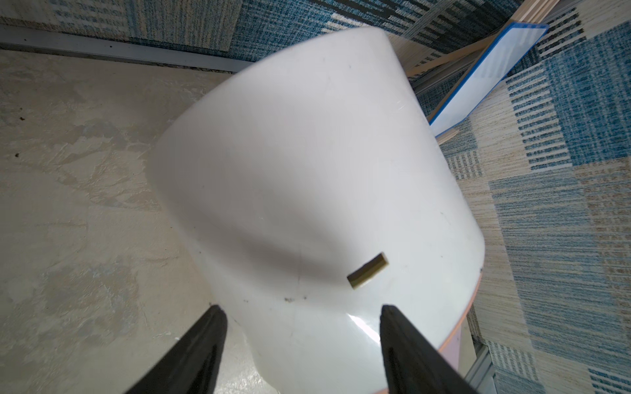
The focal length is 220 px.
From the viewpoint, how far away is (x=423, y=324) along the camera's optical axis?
0.373 ft

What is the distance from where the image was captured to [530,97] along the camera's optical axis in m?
0.479

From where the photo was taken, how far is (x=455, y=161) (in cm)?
62.5

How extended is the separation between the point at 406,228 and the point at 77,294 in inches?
12.22

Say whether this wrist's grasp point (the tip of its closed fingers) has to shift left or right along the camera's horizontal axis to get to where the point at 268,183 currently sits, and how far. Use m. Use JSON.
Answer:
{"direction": "left", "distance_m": 0.017}

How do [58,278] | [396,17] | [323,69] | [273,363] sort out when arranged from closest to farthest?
[323,69], [273,363], [58,278], [396,17]

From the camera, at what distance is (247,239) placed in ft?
0.362

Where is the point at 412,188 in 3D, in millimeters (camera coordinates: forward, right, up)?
(123, 60, 1)

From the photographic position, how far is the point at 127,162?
0.260 metres

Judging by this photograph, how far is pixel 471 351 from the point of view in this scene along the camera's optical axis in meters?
0.590

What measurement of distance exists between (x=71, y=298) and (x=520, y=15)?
608 millimetres

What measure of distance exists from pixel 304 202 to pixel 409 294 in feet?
0.231

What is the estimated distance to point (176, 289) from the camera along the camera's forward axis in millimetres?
264

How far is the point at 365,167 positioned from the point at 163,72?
323mm

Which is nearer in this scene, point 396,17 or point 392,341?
point 392,341

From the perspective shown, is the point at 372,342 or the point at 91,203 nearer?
the point at 372,342

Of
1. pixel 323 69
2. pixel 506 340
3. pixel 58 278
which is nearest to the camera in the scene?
pixel 323 69

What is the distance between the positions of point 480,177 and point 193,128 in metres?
0.703

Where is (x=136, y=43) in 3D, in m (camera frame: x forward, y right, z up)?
(0.299, -0.229, 0.189)

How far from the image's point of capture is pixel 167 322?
0.835 feet

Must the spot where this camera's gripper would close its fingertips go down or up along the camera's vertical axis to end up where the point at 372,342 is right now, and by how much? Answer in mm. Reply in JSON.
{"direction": "down", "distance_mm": 21}

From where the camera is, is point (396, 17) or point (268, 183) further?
point (396, 17)

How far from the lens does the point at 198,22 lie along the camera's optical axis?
0.299m

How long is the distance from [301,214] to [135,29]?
1.135 feet

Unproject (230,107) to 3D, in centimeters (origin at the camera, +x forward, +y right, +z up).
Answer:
(10.0, -3.3, 3.5)

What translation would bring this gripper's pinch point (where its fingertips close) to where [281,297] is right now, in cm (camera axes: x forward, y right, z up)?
(1.8, -1.2, -0.1)

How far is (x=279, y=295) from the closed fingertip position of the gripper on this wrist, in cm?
2.2
